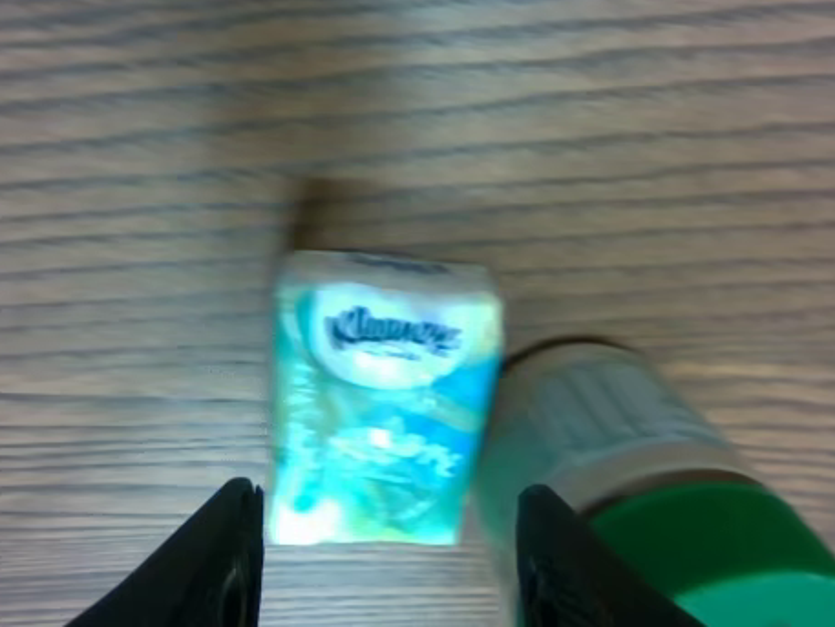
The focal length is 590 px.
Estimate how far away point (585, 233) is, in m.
0.159
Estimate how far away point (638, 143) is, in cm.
15.1
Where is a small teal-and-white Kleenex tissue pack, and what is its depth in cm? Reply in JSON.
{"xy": [388, 337], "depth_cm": 12.9}
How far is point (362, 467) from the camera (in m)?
0.140
